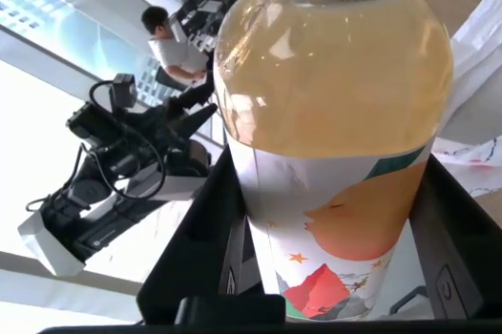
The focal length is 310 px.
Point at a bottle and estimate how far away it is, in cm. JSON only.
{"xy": [332, 68], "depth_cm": 6.9}
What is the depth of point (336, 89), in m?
0.070
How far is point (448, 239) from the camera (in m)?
0.080
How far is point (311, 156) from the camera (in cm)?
7.5
